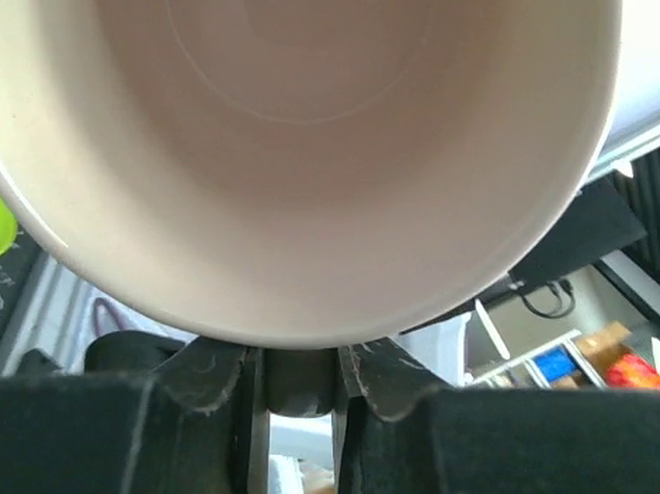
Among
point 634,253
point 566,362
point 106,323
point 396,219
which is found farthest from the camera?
point 634,253

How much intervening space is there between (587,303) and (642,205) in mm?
722

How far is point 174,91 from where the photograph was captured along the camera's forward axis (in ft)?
0.354

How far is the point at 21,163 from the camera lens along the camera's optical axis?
0.075 metres

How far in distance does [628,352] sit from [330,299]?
12.089 feet

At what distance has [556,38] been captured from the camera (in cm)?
7.9

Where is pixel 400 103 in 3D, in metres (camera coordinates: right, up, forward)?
(0.015, 0.030, 0.114)

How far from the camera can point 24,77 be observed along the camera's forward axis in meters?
0.077

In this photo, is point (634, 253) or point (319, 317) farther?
point (634, 253)

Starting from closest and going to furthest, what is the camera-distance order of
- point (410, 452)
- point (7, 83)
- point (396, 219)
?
point (410, 452) < point (7, 83) < point (396, 219)

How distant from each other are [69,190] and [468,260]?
6.2 centimetres

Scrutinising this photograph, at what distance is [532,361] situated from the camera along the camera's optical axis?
3.250m

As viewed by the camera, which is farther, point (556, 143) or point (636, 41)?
point (636, 41)

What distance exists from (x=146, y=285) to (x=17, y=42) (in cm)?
4.0

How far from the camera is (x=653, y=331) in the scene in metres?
3.456

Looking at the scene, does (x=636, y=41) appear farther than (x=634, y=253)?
No

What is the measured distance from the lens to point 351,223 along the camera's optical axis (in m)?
0.101

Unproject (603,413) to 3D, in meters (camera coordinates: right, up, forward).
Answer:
(0.017, -0.010, 0.035)

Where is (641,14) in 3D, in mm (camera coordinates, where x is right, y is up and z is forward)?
(374, 280, 654)

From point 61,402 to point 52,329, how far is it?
0.567 metres

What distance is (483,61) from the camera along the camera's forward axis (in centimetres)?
9.5

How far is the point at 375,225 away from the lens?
9.9 cm

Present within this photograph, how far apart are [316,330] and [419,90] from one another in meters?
0.056
